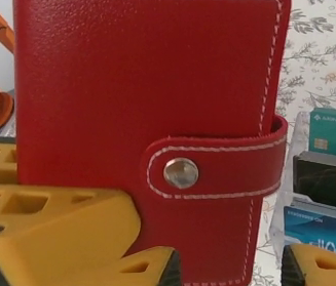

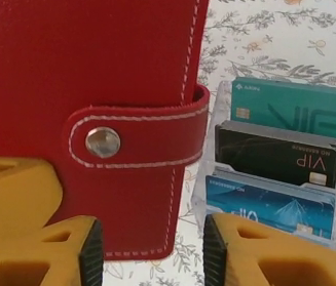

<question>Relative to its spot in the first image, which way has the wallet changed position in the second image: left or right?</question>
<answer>left</answer>
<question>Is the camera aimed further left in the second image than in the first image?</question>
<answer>no</answer>
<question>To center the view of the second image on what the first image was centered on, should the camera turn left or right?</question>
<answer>left</answer>
